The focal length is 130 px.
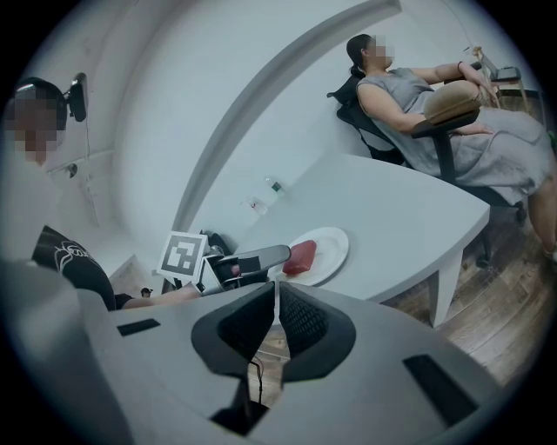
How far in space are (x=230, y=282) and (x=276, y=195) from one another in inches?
39.84

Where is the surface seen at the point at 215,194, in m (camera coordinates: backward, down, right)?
(-1.212, -0.246, -0.623)

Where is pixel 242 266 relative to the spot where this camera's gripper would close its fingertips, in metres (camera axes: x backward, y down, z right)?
(-0.072, 0.015, -0.045)

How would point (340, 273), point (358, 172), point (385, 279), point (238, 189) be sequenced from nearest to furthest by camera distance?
point (385, 279) → point (340, 273) → point (358, 172) → point (238, 189)

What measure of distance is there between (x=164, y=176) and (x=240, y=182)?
0.81m

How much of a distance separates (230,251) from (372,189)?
1.48 m

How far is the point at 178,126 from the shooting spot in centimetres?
80.1

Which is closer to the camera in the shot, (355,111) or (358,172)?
(358,172)

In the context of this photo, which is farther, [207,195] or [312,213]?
[207,195]

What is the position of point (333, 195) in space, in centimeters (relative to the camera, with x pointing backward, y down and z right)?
(-33.8, -6.5, 14.8)

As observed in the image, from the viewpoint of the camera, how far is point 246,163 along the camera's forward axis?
1.04 m

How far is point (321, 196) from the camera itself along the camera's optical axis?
1.312 ft

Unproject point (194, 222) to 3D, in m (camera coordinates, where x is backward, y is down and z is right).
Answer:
(-1.431, 0.045, -1.014)

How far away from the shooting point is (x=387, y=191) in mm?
179

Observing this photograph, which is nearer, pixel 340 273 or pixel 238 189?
pixel 340 273

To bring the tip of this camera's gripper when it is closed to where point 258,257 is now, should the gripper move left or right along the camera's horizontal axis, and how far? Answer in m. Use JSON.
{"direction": "left", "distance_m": 0.024}

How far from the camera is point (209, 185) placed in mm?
1174

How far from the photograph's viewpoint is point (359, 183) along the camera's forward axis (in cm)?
26.7

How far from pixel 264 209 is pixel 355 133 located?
98.6 centimetres

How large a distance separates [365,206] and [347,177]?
0.17 meters

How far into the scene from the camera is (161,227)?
139.5 centimetres

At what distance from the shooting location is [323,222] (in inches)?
11.37

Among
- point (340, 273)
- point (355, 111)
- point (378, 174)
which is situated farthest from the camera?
point (355, 111)

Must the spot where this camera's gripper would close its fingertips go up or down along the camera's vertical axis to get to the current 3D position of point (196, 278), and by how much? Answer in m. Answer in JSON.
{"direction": "down", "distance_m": 0.021}

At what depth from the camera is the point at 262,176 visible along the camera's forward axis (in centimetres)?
107.5

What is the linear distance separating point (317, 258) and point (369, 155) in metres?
1.09

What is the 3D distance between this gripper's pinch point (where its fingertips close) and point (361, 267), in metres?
0.11
